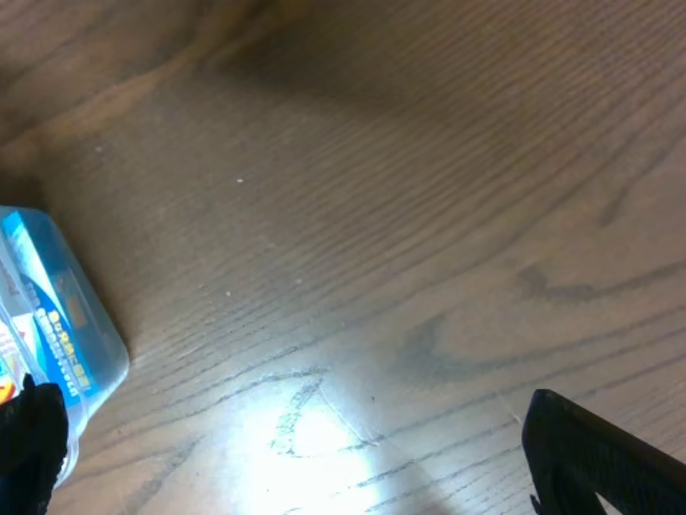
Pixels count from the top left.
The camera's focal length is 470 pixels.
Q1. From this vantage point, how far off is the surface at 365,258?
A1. approximately 10.2 inches

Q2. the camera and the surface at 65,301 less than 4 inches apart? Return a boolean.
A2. false

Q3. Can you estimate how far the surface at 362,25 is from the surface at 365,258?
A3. approximately 4.9 inches

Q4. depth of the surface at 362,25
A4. approximately 9.7 inches

